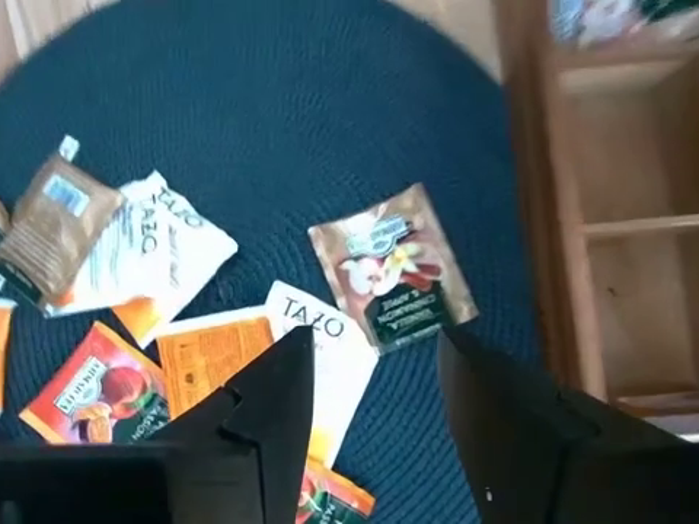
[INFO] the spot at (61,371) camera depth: 0.261 m
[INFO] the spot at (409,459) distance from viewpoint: 0.246 m
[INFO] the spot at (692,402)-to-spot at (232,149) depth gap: 0.068 m
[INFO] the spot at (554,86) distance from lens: 0.216 m
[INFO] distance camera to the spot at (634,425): 0.062 m
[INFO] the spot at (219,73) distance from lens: 0.277 m
